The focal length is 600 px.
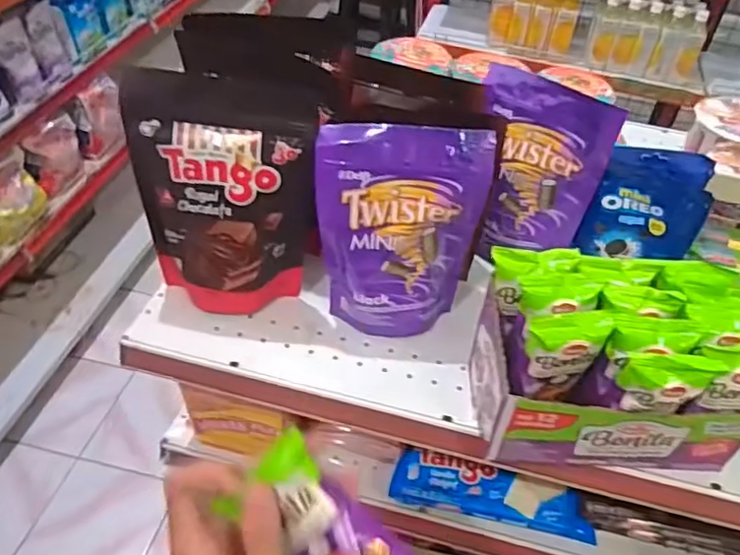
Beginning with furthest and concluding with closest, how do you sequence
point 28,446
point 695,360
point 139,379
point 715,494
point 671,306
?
point 139,379 > point 28,446 > point 715,494 > point 671,306 > point 695,360

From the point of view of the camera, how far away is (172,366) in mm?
568

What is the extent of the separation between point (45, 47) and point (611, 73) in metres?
1.51

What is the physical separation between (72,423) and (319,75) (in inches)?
55.46

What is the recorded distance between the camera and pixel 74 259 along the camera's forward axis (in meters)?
1.93

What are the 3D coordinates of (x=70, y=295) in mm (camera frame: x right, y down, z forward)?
(-917, 56, 1893)

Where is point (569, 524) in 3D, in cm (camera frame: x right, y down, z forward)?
(22.4, 27.8, 66.4)

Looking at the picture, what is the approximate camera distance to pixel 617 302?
0.46 metres

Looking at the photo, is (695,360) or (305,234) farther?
(305,234)

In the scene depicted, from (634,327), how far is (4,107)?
1581 millimetres

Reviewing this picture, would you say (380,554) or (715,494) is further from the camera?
(715,494)

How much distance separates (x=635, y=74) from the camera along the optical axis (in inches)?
64.85

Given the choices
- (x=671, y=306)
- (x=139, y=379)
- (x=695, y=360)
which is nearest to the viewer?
(x=695, y=360)

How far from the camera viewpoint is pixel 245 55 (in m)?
0.61

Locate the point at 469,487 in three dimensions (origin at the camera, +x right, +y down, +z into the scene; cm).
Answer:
(11.2, 23.5, 66.5)

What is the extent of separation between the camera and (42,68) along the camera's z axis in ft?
5.23

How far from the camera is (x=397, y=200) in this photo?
538mm

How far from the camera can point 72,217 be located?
1.93 m

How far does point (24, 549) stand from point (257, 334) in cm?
121.6

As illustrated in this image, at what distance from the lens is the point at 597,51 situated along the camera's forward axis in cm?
160.6

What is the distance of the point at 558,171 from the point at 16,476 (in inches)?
59.72

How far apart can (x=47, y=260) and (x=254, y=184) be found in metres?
1.61
